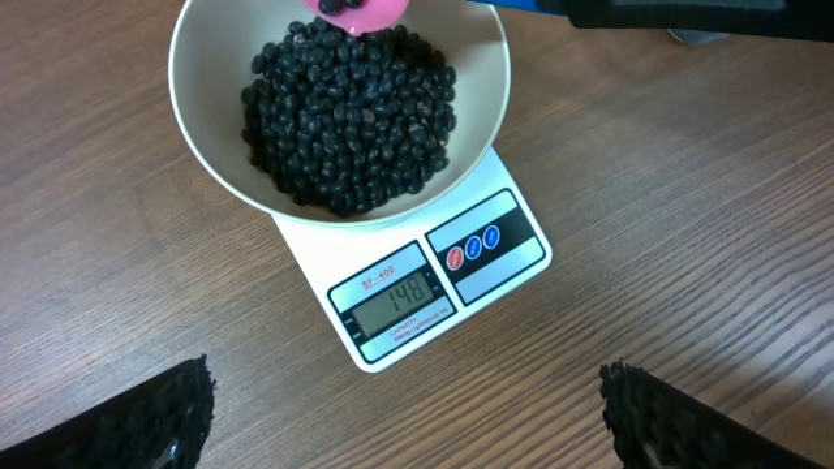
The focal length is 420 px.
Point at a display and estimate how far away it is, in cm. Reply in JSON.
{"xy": [392, 305], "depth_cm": 27.4}
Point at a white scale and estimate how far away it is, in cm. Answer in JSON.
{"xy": [421, 271], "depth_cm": 27.8}
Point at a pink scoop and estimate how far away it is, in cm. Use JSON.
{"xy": [352, 18], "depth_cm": 19.7}
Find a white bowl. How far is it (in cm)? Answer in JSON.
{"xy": [224, 30], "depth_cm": 23.2}
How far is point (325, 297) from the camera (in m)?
0.269
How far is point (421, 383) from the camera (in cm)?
28.6
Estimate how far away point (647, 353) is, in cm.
30.1
